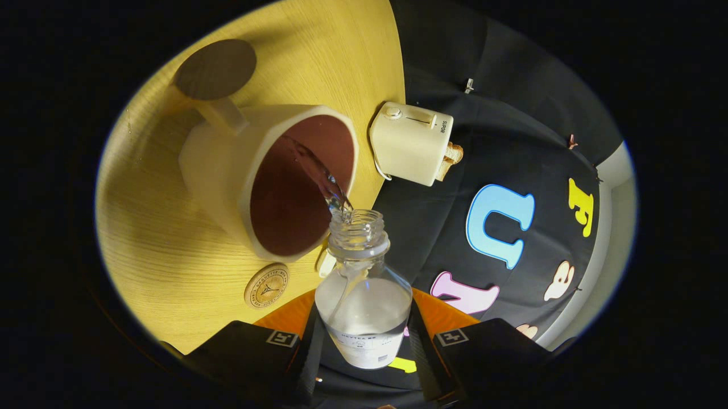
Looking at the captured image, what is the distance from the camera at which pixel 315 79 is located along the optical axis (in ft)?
0.54

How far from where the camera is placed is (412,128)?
325mm

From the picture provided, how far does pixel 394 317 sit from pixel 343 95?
0.32 meters

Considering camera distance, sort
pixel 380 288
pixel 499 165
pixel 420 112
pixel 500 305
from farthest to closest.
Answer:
pixel 499 165 → pixel 500 305 → pixel 420 112 → pixel 380 288

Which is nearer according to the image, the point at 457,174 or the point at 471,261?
the point at 471,261

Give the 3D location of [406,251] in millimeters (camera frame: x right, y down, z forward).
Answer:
(125, 153, 601)

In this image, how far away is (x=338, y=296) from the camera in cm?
9.6

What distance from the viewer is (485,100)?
669 millimetres

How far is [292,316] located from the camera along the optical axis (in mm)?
91

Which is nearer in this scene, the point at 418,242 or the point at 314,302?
the point at 314,302

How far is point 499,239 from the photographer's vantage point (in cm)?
55.3

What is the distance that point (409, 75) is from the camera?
74.7 centimetres

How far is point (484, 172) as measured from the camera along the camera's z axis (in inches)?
24.85

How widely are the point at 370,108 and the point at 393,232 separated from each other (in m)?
0.45

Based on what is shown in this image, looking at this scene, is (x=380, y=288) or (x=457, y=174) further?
(x=457, y=174)

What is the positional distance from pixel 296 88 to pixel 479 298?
2.591 feet

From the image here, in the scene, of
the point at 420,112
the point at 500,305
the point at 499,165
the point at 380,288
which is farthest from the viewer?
the point at 499,165

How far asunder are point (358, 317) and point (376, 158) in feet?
1.36

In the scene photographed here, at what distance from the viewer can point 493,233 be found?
56.2cm

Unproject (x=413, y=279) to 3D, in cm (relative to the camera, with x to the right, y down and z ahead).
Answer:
(15.0, 26.0, 57.4)

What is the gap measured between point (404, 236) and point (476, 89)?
96.6cm

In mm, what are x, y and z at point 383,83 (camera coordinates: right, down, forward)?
(34, -349, 336)

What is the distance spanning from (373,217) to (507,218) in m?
0.70
